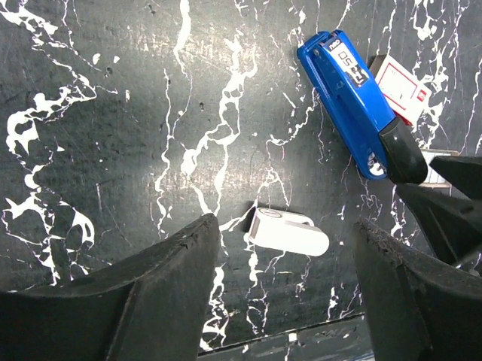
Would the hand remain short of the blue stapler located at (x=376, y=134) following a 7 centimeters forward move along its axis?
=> yes
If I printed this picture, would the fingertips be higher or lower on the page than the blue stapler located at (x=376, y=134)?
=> The fingertips are lower in the picture.
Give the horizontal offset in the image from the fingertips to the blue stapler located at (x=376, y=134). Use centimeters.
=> 7.3 centimeters to the right, more or less.
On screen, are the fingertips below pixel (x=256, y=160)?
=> Yes.
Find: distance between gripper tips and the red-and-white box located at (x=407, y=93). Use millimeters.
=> 219 millimeters.
